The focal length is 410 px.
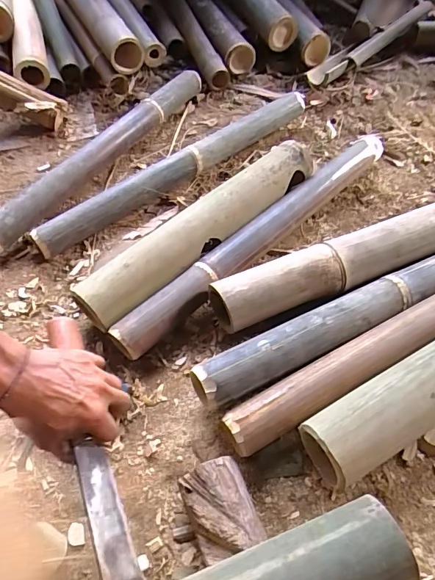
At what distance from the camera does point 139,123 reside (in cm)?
87.7

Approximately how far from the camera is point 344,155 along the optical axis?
81.0 cm

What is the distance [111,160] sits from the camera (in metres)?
0.851

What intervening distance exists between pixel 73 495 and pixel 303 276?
16.17 inches

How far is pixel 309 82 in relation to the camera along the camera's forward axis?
1.069 meters

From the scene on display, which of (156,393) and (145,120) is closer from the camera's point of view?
(156,393)

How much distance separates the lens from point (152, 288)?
2.008 ft

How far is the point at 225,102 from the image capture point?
1.019m

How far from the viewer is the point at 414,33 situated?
1.179 meters

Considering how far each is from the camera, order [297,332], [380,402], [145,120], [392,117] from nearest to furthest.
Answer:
[380,402]
[297,332]
[145,120]
[392,117]

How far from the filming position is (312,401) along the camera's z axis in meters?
0.508

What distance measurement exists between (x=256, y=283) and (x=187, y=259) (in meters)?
0.122

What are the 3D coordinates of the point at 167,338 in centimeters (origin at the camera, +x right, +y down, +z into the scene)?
(-7.5, 7.4, 62.2)

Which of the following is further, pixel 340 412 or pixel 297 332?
pixel 297 332

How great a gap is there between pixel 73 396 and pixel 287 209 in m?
0.493

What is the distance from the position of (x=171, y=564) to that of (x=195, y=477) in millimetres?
96

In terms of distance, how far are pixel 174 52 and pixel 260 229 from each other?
0.674 meters

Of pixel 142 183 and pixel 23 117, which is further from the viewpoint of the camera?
pixel 23 117

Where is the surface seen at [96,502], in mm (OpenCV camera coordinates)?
(-108, 189, 367)

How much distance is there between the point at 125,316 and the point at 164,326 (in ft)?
0.189

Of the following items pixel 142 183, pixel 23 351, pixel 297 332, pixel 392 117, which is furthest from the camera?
pixel 392 117

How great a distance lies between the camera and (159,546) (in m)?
0.470

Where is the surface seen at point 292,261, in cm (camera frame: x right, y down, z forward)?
(11.1, -4.2, 60.6)
